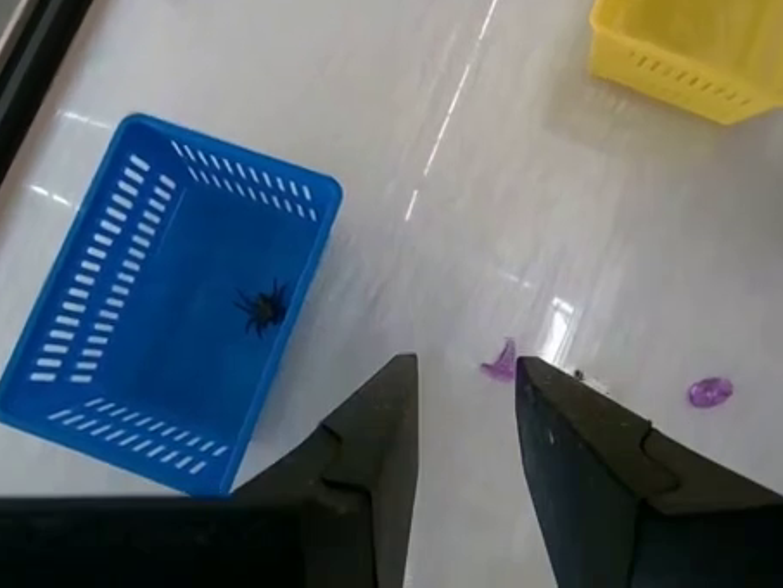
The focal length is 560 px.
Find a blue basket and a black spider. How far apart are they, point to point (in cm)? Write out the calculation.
Blue basket: pixel (165, 350), depth: about 30.2 cm
Black spider: pixel (263, 305), depth: about 30.5 cm
Difference across the image: about 5.8 cm
Depth difference = 30.5 - 30.2 = 0.3 cm
Straight-line distance = sqrt(difference across the image^2 + depth difference^2) = sqrt(5.8^2 + 0.3^2) = 5.8 cm
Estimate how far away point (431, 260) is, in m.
0.313
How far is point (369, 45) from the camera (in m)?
0.333
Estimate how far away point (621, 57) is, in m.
0.292
